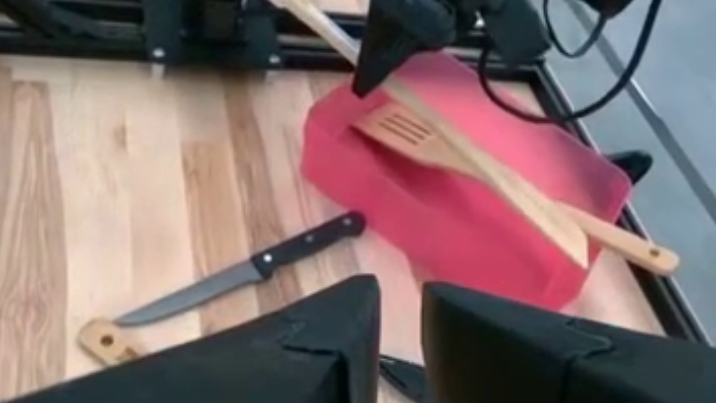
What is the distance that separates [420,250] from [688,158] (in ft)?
6.914

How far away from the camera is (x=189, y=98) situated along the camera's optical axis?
596 mm

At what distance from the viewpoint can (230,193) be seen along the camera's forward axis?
0.545 m

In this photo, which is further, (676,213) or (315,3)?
(676,213)

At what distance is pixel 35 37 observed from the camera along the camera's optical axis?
56.7 centimetres

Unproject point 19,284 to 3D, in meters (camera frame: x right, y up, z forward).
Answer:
(-0.230, -0.056, 0.444)

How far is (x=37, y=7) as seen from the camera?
54.5cm

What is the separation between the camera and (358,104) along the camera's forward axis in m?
0.561

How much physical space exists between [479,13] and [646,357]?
408mm

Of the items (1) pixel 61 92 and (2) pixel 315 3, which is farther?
(2) pixel 315 3

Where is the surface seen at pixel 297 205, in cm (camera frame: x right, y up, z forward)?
(-5.1, -0.3, 55.6)

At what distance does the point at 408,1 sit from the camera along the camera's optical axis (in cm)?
38.2

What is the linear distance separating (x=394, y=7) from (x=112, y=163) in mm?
274

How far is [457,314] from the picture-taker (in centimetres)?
8.6

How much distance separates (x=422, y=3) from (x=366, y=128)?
0.172 m

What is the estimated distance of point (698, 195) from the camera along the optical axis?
2.219 m

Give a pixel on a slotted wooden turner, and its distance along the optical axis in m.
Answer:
(479, 171), 0.498 m

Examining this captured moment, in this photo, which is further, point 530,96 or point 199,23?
point 530,96
